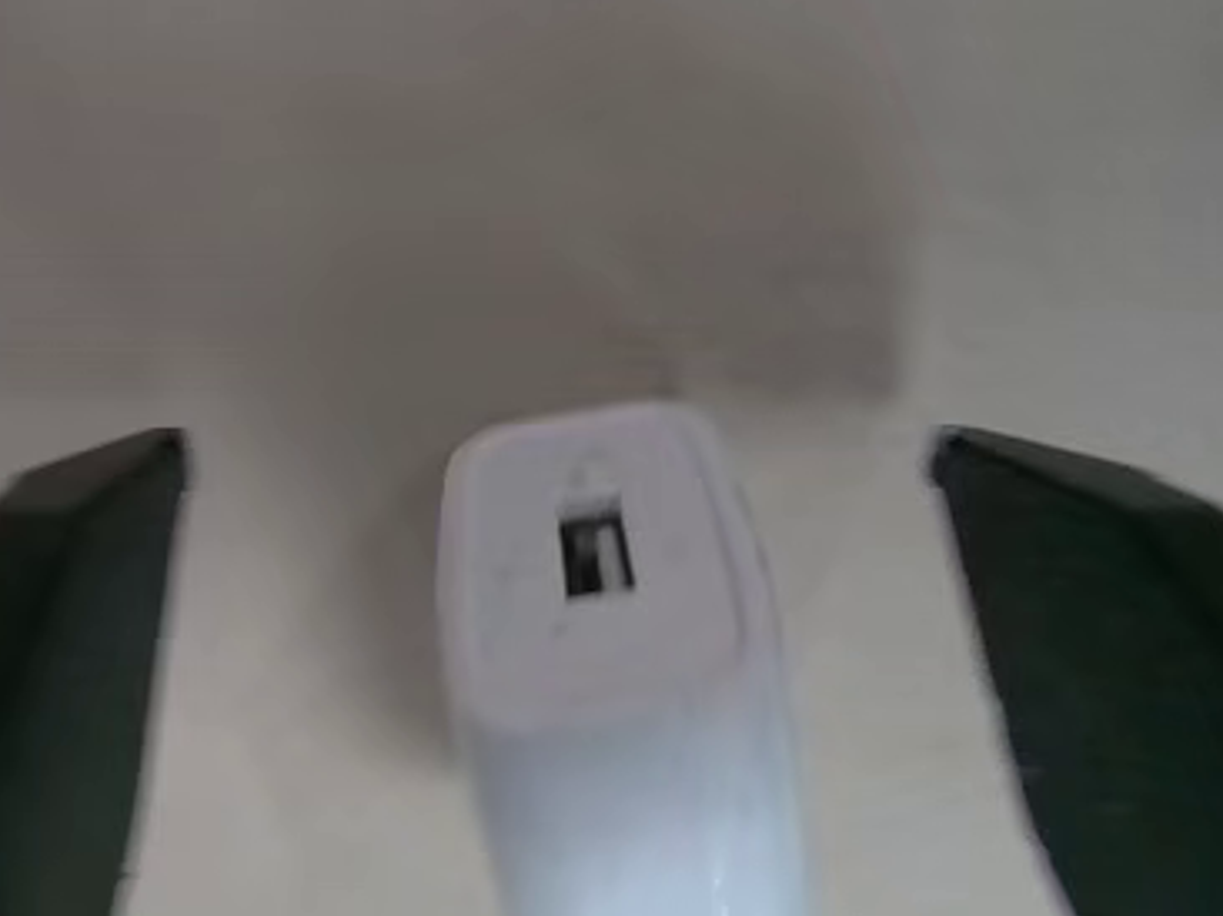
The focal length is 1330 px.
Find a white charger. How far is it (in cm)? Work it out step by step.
Location: (619, 773)
Opposite edges: (474, 805), (793, 765)
Size in the image = √((793 − 474)² + (805 − 765)²) = 321 px
Actual size ≈ 2.1 cm
Distance from the camera = focal length × actual size / size in the image = 1330 × 2.1 / 321 = 8.7 cm
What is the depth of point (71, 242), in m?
0.101
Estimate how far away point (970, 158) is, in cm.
9.9
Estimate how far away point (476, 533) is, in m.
0.094
